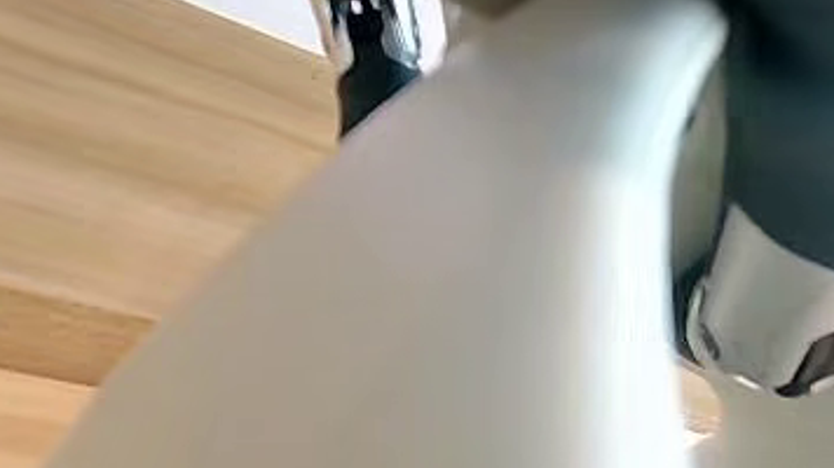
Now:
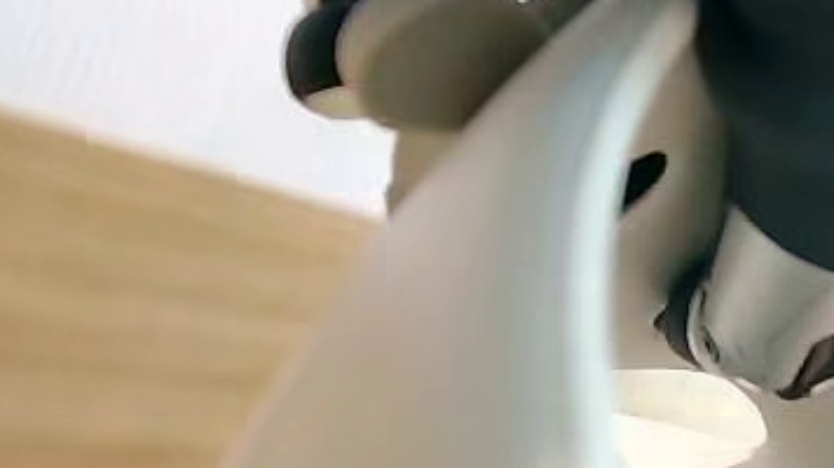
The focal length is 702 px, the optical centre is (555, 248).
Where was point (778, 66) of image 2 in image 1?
on the gripper
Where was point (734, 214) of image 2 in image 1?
on the gripper
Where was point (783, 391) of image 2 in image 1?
on the gripper
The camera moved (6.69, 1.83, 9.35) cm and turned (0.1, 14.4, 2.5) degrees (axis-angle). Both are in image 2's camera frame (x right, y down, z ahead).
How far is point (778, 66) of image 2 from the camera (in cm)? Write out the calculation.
In image 1: it moves with the camera, so can't triangulate
Depth ≈ 6.1 cm
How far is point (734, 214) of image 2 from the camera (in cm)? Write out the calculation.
In image 1: it moves with the camera, so can't triangulate
Depth ≈ 8.2 cm
